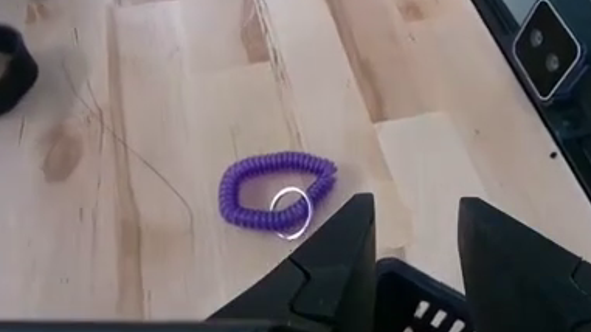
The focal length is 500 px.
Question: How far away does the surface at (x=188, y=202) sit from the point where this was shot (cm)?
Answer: 25.1 cm.

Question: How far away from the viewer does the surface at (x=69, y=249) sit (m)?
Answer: 0.242 m.

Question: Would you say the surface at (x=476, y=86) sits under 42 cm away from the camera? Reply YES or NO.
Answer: YES.

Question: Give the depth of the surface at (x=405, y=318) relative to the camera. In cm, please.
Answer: 18.5 cm.

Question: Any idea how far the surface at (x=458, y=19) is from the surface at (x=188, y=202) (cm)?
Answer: 20.0 cm.

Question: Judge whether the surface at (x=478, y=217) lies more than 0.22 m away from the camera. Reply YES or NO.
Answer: NO.

